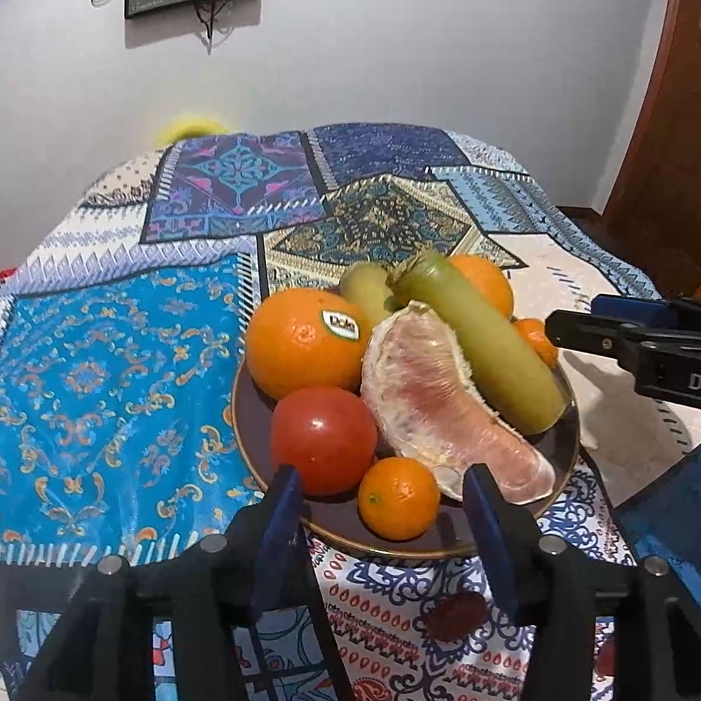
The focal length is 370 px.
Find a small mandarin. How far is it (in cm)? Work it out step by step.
Pixel: (396, 499)
Opposite edges: (357, 495), (440, 503)
Size in the image = sqrt((440 - 357)^2 + (503 - 495)^2) = 83 px
Real size ≈ 3.3 cm
Distance from the camera = focal length * real size / size in the image = 370 * 3.3 / 83 = 14.7 cm
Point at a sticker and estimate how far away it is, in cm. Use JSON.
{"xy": [341, 326], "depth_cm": 17.1}
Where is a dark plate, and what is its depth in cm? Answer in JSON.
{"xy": [336, 529], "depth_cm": 14.3}
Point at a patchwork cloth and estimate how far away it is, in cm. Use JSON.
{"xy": [101, 382], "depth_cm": 18.5}
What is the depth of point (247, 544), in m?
0.077
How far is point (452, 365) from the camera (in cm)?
15.4
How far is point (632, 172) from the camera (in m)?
1.456
